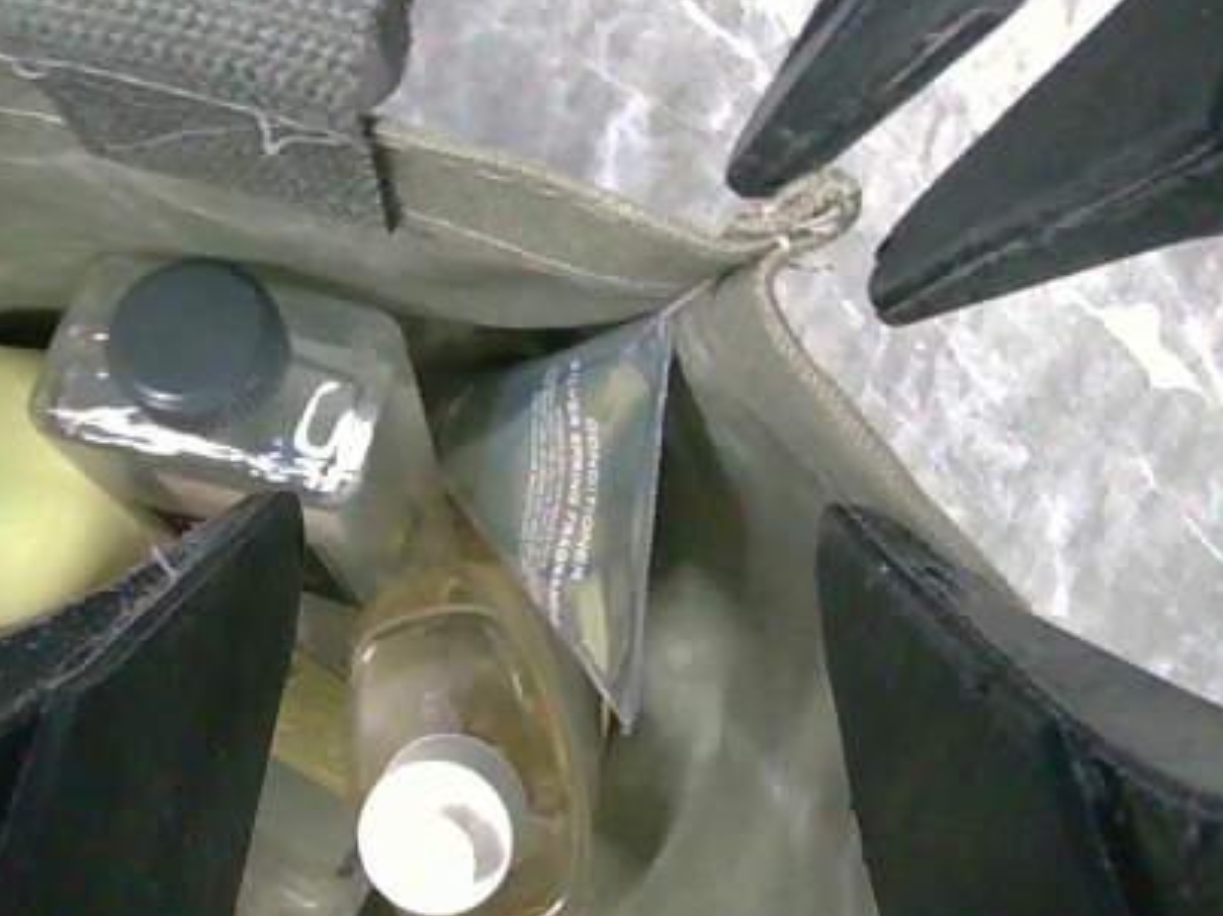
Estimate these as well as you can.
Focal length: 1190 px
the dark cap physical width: 3.5 cm
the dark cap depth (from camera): 24.1 cm
